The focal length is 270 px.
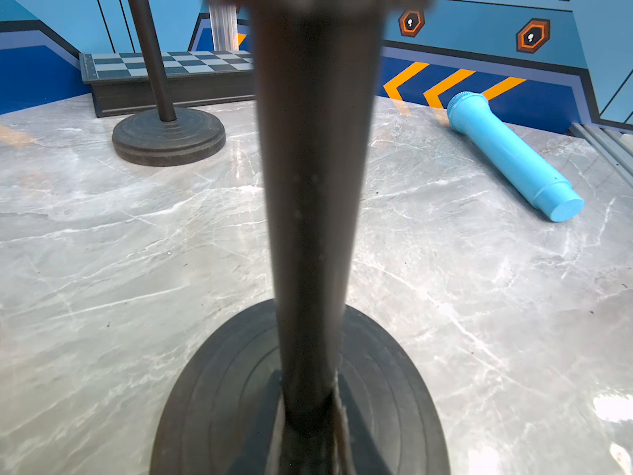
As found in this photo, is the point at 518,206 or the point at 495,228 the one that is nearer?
the point at 495,228

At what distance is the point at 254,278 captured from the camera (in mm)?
171

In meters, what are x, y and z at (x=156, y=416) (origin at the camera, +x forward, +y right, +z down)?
(0.114, -0.069, 0.072)

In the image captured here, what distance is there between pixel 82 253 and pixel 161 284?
62 millimetres

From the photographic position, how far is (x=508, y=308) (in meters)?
0.175

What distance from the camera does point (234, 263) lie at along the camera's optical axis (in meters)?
0.178

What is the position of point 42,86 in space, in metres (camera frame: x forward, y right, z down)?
(0.355, -0.382, -0.197)

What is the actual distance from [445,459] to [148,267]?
0.181m

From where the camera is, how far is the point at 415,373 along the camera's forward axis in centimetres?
12.3

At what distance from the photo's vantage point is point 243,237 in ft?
0.645

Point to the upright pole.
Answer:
(312, 185)

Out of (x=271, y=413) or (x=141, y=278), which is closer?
(x=271, y=413)

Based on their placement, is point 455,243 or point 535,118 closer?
point 455,243

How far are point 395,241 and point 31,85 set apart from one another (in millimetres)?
508

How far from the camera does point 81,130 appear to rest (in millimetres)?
293

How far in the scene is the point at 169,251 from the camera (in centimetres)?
17.9

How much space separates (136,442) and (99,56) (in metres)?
0.505

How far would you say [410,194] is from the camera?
0.261 m
